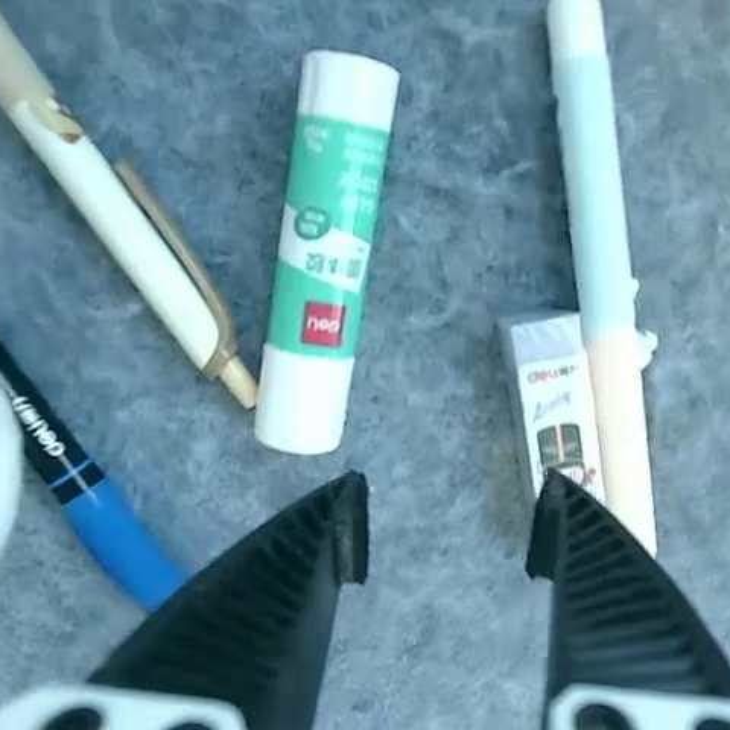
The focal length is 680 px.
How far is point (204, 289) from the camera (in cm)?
15.0
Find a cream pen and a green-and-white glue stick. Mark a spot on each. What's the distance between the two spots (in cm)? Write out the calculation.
Cream pen: pixel (98, 183), depth ≈ 14.3 cm
Green-and-white glue stick: pixel (327, 250), depth ≈ 13.8 cm
Gap in the image plane ≈ 5.0 cm
Depth gap = 14.3 − 13.8 = 0.5 cm
Distance = √(gap in the image plane² + depth gap²) = √(5.0² + 0.5²) = 5.0 cm
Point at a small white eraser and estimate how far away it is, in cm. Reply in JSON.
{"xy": [552, 405], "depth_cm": 15.1}
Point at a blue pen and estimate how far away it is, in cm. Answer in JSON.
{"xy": [43, 440], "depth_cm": 15.4}
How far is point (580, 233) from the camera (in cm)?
15.0
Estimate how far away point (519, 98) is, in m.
0.15
